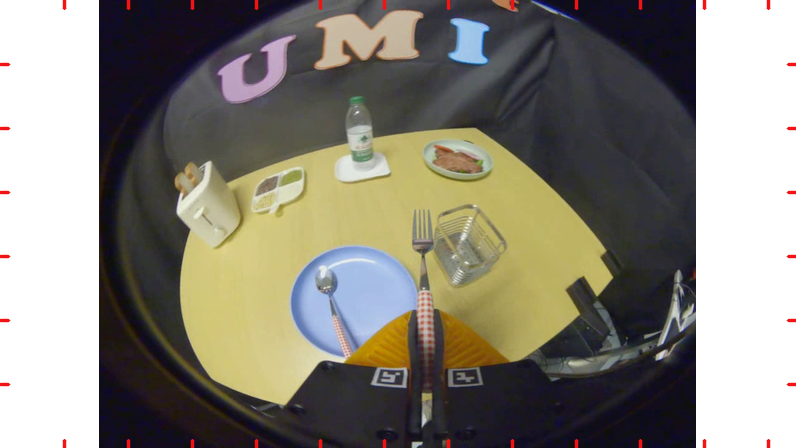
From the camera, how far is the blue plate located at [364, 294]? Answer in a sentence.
The blue plate located at [364, 294] lies at roughly 12.3 in from the camera.
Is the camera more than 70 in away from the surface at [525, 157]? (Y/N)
N.
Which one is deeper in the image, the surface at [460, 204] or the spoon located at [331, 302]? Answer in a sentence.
Seen from the camera, of the spoon located at [331, 302] and the surface at [460, 204] the further one is the surface at [460, 204].
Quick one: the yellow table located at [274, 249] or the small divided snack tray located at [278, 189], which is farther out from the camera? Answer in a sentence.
Of the small divided snack tray located at [278, 189] and the yellow table located at [274, 249], the more remote from the camera is the small divided snack tray.
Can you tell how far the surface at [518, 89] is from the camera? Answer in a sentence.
The camera is separated from the surface at [518, 89] by 24.0 in.
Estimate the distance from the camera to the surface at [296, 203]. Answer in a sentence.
Looking through the camera, the surface at [296, 203] is about 18.4 in away.
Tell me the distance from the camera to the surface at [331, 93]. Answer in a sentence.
Measured from the camera, the surface at [331, 93] is 20.3 in away.
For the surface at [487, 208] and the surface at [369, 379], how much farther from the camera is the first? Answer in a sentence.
The distance from the camera to the surface at [487, 208] exceeds that to the surface at [369, 379] by 15.1 in.
